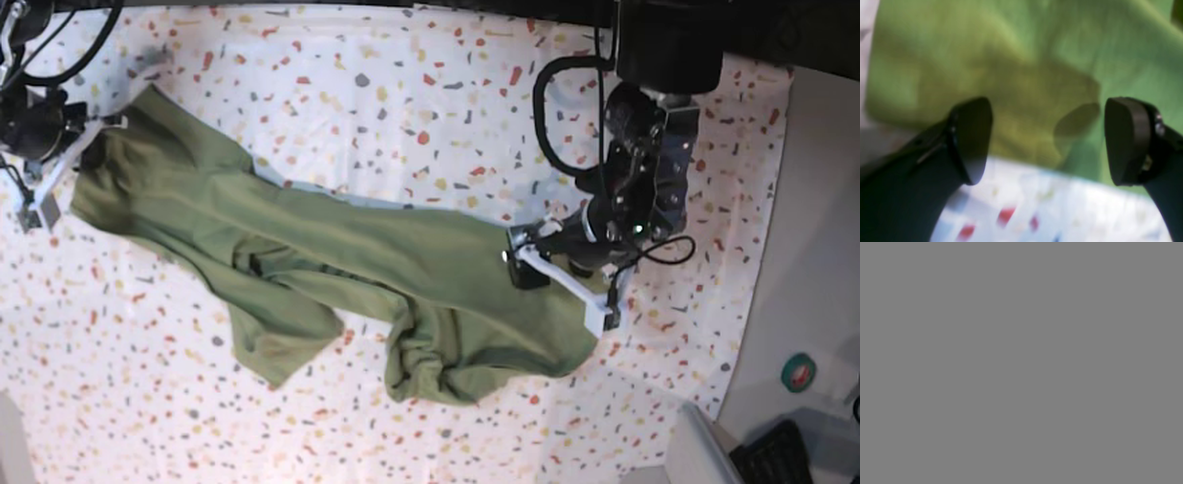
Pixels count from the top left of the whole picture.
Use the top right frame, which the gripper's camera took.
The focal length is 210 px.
I want to know how far the t-shirt at (x=1032, y=41) is from the camera. Use cm. Round it.
11
The t-shirt at (x=1032, y=41) and the point at (x=975, y=22): distance, in cm? Round it.
3
How far away does the point at (x=975, y=22) sit from the point where this was shot, in cm? Round it.
10
Depth to the point at (x=1068, y=144), please. Use cm. Round it.
12
distance from camera to the point at (x=1147, y=28), in cm? Round it.
11
How far does the point at (x=1071, y=178) lie from the point of view of this shot, in cm? Round it.
12
Compute the depth of the point at (x=963, y=53) in camera coordinates. Use cm. Round it.
11
